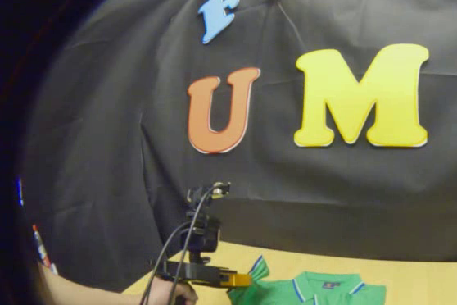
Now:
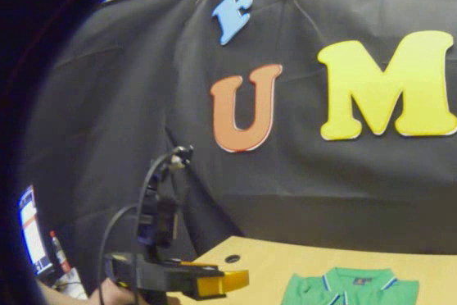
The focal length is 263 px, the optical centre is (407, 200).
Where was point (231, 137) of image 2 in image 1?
[205, 138]
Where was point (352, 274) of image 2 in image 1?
[321, 278]
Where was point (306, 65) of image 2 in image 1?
[284, 70]
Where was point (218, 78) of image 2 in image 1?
[196, 77]
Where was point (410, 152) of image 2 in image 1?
[380, 161]
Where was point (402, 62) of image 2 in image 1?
[377, 74]
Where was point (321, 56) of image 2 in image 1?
[299, 62]
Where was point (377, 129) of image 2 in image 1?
[348, 138]
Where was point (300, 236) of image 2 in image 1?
[269, 240]
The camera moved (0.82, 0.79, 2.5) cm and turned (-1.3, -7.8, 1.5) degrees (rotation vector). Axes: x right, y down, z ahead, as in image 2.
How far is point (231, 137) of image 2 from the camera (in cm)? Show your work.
Match in image 1: (205, 138)
Lens distortion: too large to triangulate
Depth by eye ≈ 67.3 cm
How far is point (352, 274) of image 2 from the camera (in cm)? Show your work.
Match in image 1: (321, 278)
Lens distortion: too large to triangulate
Depth by eye ≈ 59.6 cm
